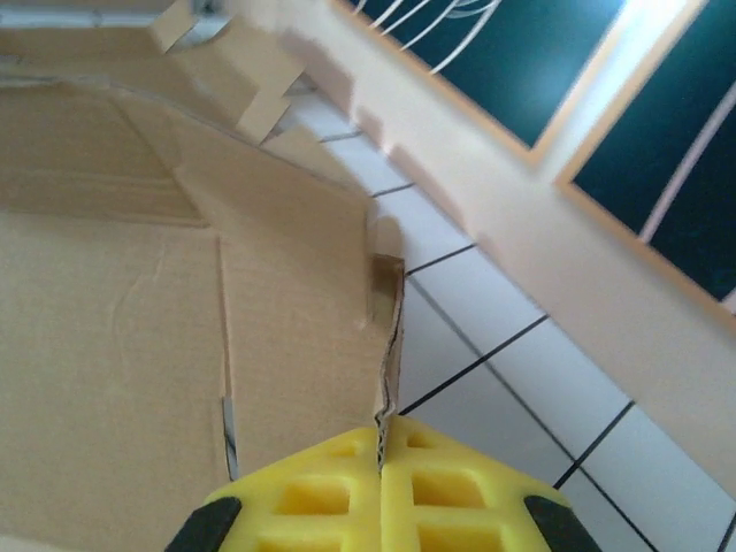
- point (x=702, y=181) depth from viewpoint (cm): 30.2
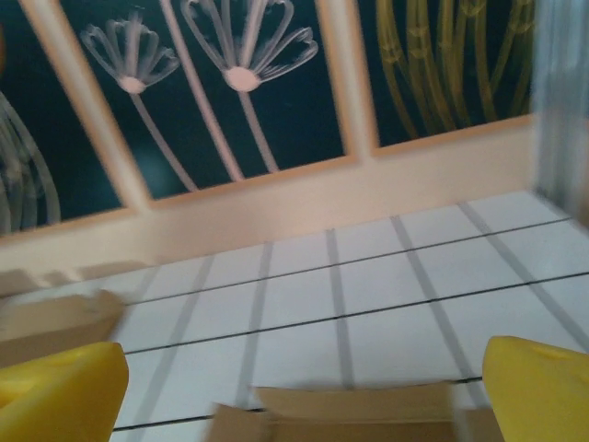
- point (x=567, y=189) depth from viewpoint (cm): 48.9
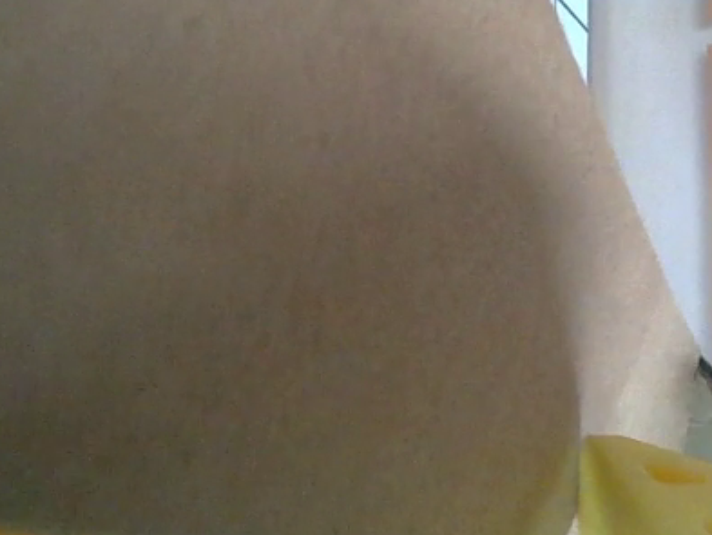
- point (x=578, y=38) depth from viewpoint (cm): 62.4
